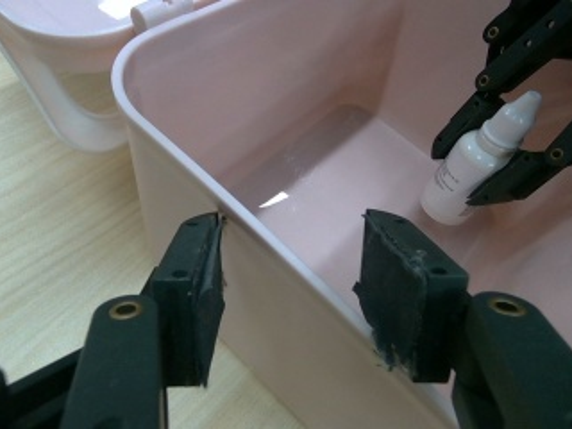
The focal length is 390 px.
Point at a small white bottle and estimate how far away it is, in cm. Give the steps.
Position in the image: (485, 147)
Edges: (434, 219), (523, 94)
Size in the image = √((523 - 434)² + (219 - 94)²) = 153 px
Physical size ≈ 8.0 cm
Distance = focal length · physical size / size in the image = 390 · 8.0 / 153 = 20.4 cm
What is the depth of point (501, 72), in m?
0.189
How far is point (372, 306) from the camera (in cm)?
8.9
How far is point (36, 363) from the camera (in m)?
0.181
